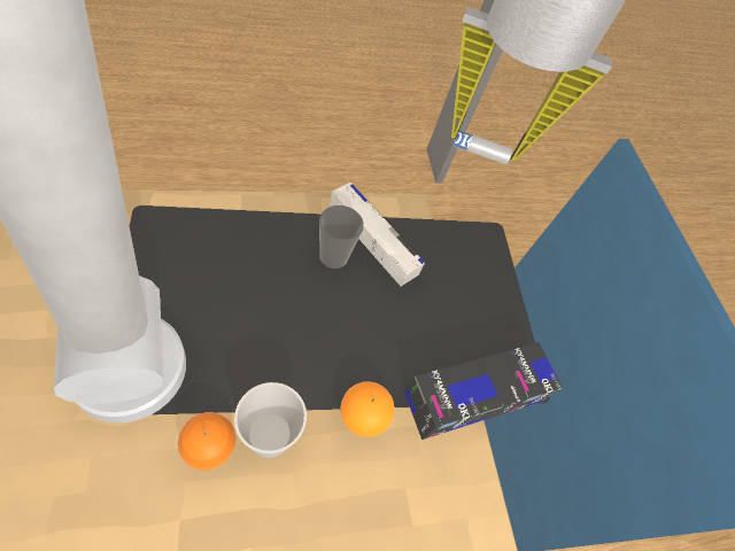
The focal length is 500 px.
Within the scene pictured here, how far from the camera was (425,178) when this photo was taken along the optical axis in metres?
2.27

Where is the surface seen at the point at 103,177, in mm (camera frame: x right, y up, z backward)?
(-178, 66, -336)

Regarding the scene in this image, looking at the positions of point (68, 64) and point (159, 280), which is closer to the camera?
point (68, 64)

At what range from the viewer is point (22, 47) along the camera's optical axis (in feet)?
0.77

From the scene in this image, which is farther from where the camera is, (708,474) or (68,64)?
(708,474)

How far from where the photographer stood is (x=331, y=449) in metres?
0.65

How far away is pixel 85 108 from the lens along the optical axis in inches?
11.30

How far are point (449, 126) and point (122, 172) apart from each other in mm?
1346

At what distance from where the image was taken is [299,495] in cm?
61.3

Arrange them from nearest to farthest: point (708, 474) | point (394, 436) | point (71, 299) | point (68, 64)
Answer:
point (68, 64) → point (71, 299) → point (394, 436) → point (708, 474)

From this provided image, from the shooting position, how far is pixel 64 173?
12.02 inches

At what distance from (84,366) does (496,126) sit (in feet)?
7.97

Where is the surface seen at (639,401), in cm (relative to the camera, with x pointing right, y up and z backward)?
(46.5, -21.5, -84.9)

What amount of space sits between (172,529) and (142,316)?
25.4cm

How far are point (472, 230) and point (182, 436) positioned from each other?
0.58 meters

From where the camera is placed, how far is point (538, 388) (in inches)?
26.59

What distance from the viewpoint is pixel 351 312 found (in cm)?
75.8
